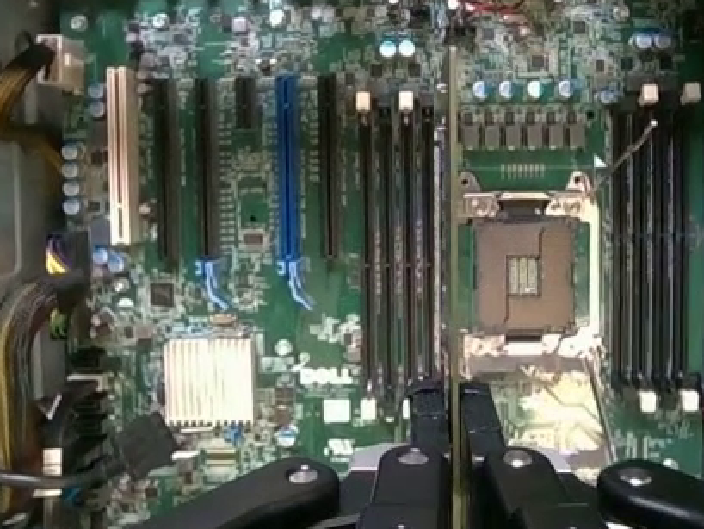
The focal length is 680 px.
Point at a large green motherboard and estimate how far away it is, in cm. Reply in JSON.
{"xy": [370, 200], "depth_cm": 33.7}
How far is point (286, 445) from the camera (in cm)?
34.3
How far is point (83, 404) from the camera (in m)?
0.338
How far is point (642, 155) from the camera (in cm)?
33.2
